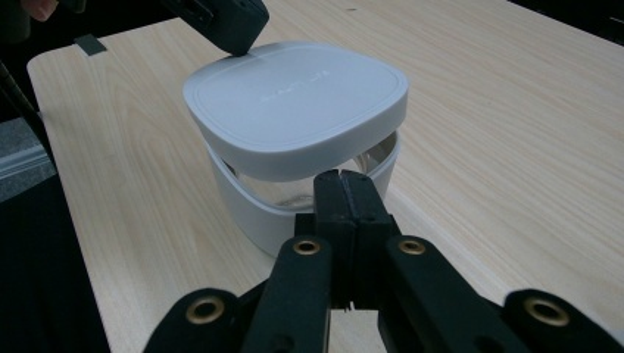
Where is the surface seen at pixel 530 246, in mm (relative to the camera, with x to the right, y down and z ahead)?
(150, 48, 217)

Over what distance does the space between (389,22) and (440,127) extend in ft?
0.659

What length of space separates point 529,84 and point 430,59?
105 mm

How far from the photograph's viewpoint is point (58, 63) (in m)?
0.343

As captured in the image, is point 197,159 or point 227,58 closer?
point 227,58

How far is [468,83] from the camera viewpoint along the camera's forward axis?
0.335 m

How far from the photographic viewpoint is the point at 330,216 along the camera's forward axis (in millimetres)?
81

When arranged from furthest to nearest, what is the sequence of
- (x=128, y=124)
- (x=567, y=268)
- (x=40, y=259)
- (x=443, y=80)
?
(x=443, y=80)
(x=128, y=124)
(x=40, y=259)
(x=567, y=268)

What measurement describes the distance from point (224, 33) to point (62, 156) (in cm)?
21.4

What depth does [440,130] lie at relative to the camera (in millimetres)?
289

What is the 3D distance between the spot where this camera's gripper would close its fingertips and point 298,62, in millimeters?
69

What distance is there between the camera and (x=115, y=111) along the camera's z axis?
0.297 meters

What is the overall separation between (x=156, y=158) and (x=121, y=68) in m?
0.148

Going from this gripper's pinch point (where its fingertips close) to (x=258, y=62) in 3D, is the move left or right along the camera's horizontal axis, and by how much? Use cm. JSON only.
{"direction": "left", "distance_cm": 3.3}

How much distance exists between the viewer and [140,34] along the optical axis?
0.384 meters

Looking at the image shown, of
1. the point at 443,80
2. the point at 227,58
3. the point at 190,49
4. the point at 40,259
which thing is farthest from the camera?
the point at 190,49

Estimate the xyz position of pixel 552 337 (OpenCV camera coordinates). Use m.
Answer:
(0.038, 0.025, 0.049)

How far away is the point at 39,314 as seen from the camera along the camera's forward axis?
0.721 ft

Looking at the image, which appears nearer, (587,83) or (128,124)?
(128,124)

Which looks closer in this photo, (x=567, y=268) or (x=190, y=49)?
(x=567, y=268)

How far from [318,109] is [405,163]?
17.6 cm

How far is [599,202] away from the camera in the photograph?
0.242 metres

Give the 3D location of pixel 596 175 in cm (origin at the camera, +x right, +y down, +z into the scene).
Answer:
(23.2, 0.0, 25.9)

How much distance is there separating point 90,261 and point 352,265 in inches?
7.90

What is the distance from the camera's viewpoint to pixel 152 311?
0.186 m

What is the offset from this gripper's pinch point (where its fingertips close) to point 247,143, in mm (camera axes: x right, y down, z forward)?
(-31, -18, 0)

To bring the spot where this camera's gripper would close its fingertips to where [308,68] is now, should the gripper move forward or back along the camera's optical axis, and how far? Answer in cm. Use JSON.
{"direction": "forward", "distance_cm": 3.0}
